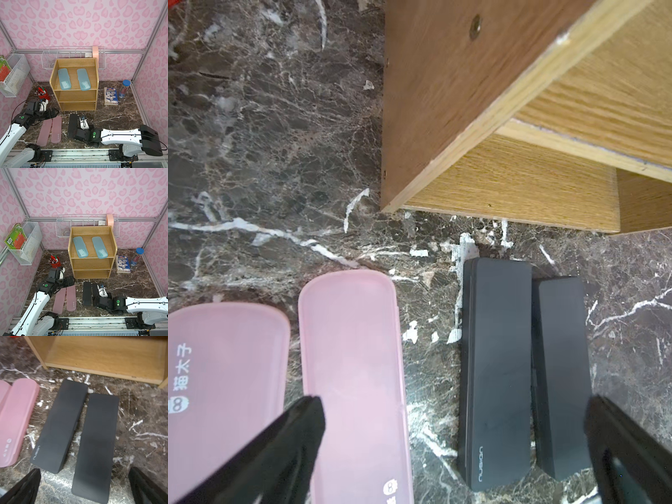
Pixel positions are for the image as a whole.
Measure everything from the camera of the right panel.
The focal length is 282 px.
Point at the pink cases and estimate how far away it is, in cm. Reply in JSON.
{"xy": [356, 348], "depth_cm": 21.9}
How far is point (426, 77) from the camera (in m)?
0.158
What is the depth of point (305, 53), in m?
0.237
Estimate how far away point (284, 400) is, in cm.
21.3
